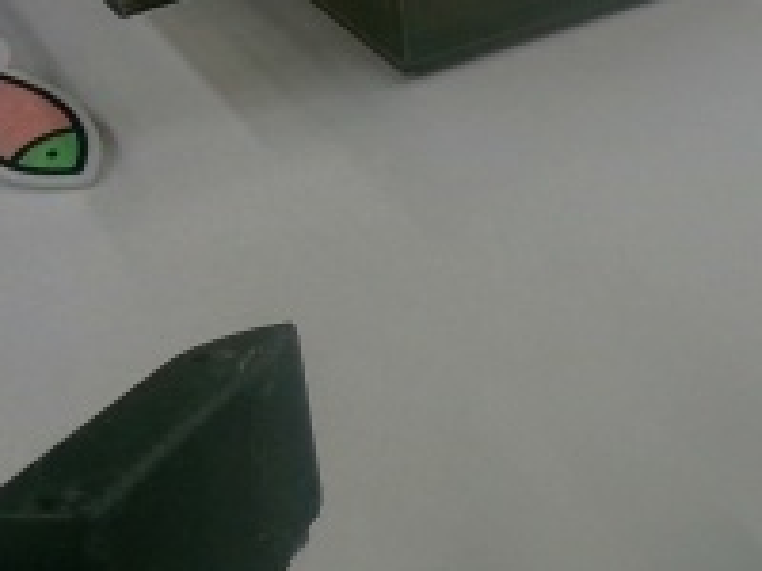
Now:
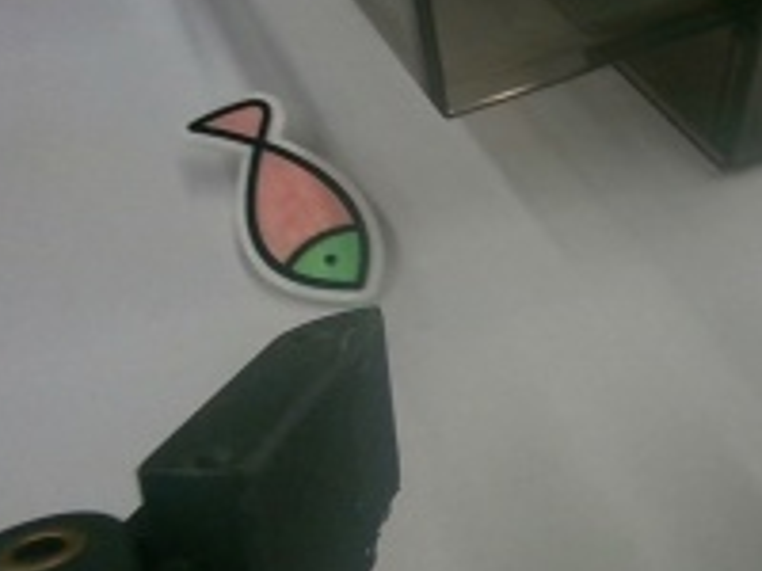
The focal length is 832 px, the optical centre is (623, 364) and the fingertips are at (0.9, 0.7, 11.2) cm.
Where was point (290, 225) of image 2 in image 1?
[15, 131]
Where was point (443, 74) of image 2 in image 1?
out of view
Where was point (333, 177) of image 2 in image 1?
[54, 94]
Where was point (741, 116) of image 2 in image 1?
[406, 22]
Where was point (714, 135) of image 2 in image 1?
[392, 43]
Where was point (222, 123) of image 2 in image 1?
out of view
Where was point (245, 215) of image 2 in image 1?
out of view
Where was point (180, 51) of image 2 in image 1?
out of view
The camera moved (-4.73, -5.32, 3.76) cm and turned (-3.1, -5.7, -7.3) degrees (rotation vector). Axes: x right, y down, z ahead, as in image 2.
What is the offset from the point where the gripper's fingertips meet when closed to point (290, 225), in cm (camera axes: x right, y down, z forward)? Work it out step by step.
Same point in image 1: (15, 131)
Lens distortion: small
Without the rotation = (15, 131) rotated by (3.1, 5.7, 7.3) degrees = (159, 31)
Shift in y = 31 - 225 = -194 px
Pixels from centre = 31 - 364 = -333 px
Depth = (focal length * move down - pixels from centre * move ahead) / shift = (832 * (-5.32) - (-333) * 3.76) / (-194) = (-4426.24 - (-1252.08)) / (-194) = -3174.16 / (-194) = 16.4 cm
Right of the camera = (x - centre x) * depth / focal length = (290 - 623) * 16.4 / 832 = -6.6 cm
Down from the camera = (y - centre y) * depth / focal length = (225 - 364) * 16.4 / 832 = -2.7 cm
From the fingertips = (right, down, depth) - fingertips = (-6.6, -2.7, 16.4) - (0.9, 0.7, 11.2) = (-7.5, -3.4, 5.2) cm
Between the fingers? no
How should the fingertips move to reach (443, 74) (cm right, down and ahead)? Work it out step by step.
Same point in image 1: out of view, so can't triangulate
Estimated depth ≈ 13.3 cm
Right of the camera = (x - centre x) * depth / focal length = (443 - 623) * 13.3 / 832 = -2.9 cm
Down from the camera = (y - centre y) * depth / focal length = (74 - 364) * 13.3 / 832 = -4.6 cm
From the fingertips = (right, down, depth) - fingertips = (-2.9, -4.6, 13.3) - (0.9, 0.7, 11.2) = (-3.8, -5.3, 2.1) cm
Between the fingers? no
